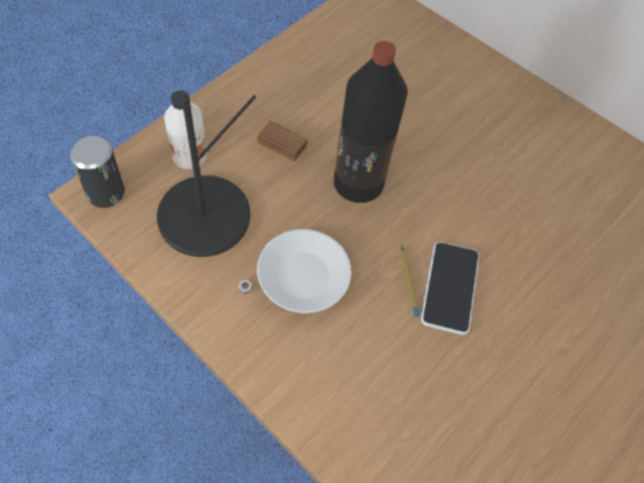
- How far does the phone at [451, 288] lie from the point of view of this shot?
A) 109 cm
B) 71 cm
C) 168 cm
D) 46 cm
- A) 109 cm
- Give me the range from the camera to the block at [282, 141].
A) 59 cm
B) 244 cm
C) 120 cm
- C) 120 cm
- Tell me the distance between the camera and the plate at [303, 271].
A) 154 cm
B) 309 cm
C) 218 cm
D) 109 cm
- D) 109 cm
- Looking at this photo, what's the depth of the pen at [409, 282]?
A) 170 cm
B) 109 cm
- B) 109 cm
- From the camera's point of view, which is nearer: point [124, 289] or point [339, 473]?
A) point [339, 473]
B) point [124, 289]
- A) point [339, 473]
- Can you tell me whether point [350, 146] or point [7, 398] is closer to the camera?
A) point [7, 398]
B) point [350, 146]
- B) point [350, 146]
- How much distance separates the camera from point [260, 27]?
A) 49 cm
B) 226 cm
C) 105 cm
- B) 226 cm
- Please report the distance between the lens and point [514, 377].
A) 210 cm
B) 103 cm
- B) 103 cm
